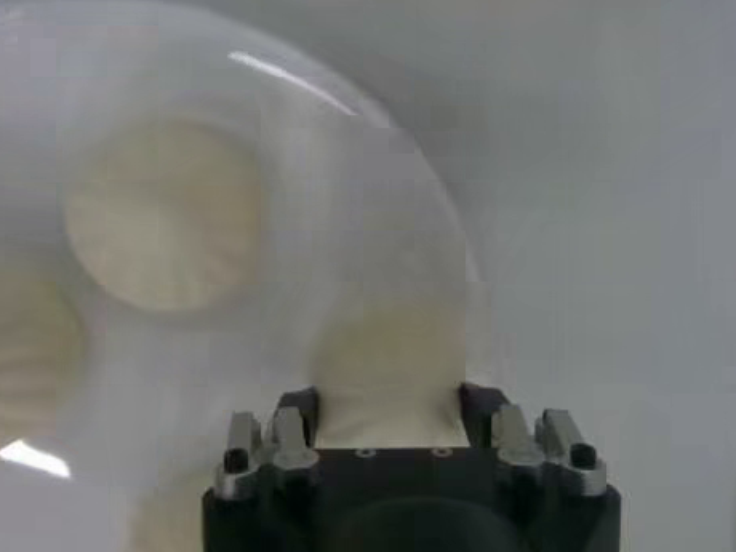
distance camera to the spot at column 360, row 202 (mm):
252
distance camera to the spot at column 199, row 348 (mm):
247
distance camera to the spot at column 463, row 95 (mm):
272
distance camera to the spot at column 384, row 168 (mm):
254
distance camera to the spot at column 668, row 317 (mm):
317
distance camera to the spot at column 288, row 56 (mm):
246
